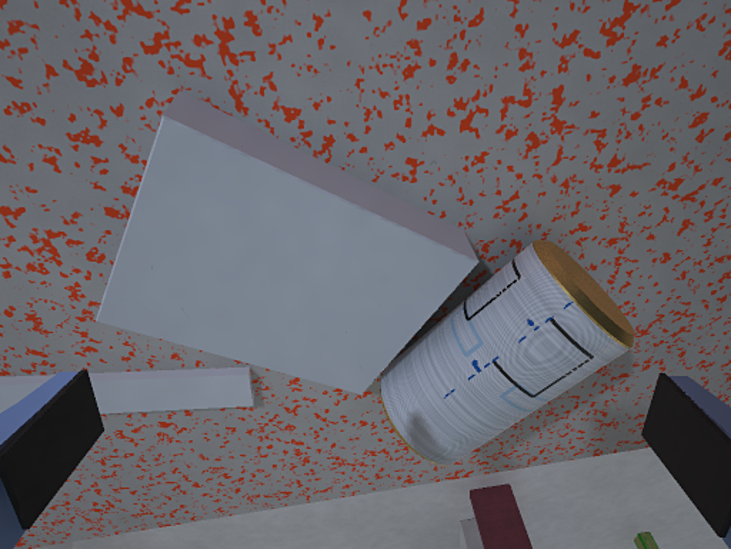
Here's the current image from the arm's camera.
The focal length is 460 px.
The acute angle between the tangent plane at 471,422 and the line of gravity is 75 deg.
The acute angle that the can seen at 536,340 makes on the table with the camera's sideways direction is 51 deg.
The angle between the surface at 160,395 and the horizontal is 0 deg.
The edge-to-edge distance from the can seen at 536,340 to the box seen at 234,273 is 0.5 centimeters.
